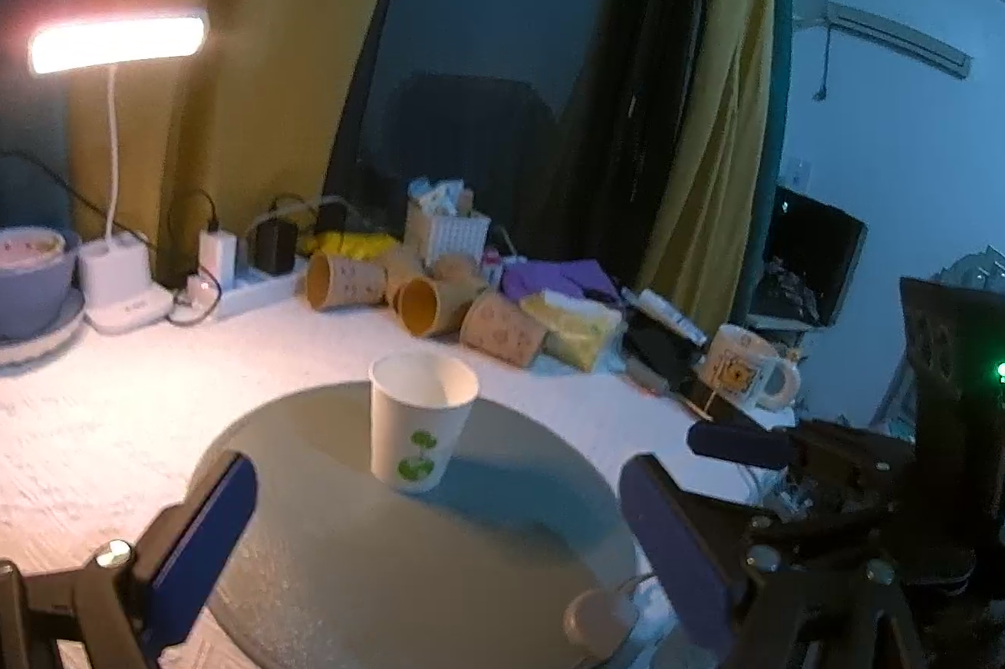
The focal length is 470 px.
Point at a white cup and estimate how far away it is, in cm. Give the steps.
Position in the image: (418, 386)
Endpoints: (424, 352), (424, 492)
Apparent size = 492 - 352 = 140 px
True size: about 9.8 cm
Distance from the camera = focal length * true size / apparent size = 470 * 9.8 / 140 = 32.9 cm
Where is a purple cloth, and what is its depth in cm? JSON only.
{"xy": [571, 280], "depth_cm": 74.1}
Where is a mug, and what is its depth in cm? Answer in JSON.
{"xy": [742, 362], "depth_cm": 49.6}
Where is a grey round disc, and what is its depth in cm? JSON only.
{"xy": [392, 608], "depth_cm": 22.5}
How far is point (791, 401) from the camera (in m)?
0.504
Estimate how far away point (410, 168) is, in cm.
84.9
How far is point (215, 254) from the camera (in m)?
0.482
